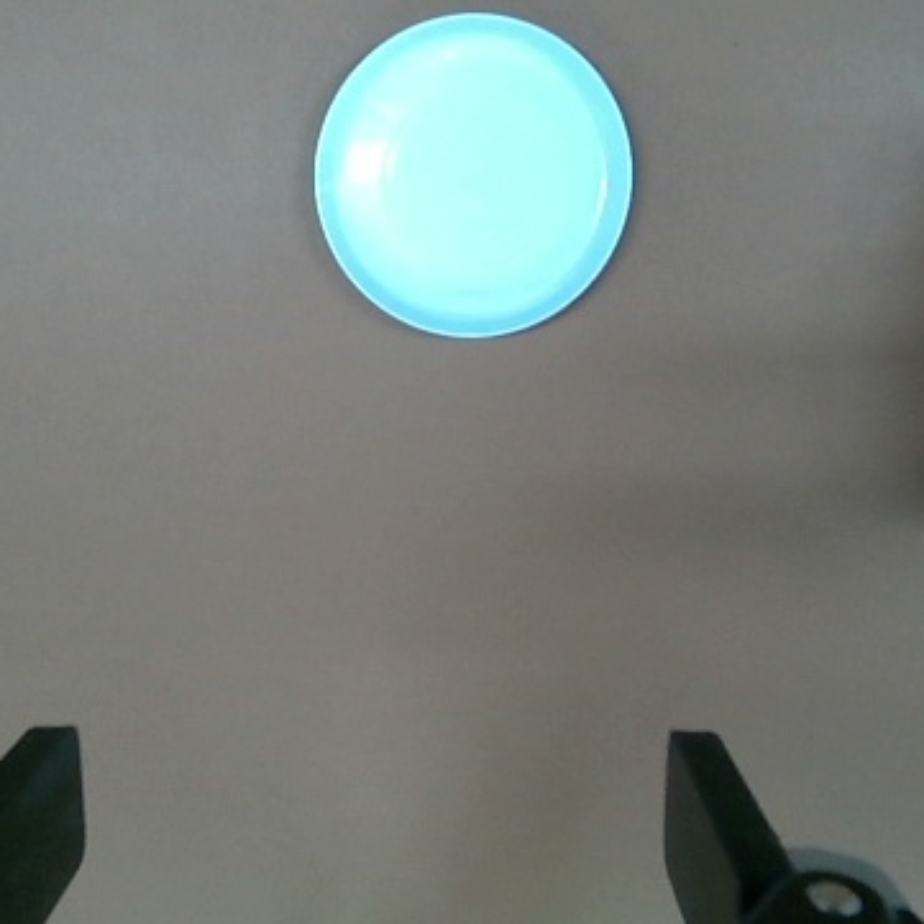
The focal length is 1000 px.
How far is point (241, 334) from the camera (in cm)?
62.2
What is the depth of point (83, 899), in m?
0.700
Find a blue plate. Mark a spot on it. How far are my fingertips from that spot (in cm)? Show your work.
Where the fingertips would meet: pixel (373, 788), depth ≈ 16.4 cm
Blue plate: pixel (474, 152), depth ≈ 58.8 cm
Ahead = object depth - fingertip depth = 58.8 - 16.4 = 42.4 cm
Right of the fingertips ≈ 3.4 cm
Down from the fingertips ≈ -21.7 cm
Total distance = √(ahead² + right² + down²) = √(42.4² + 3.4² + (-21.7)²) = 47.8 cm
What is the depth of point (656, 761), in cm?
65.8
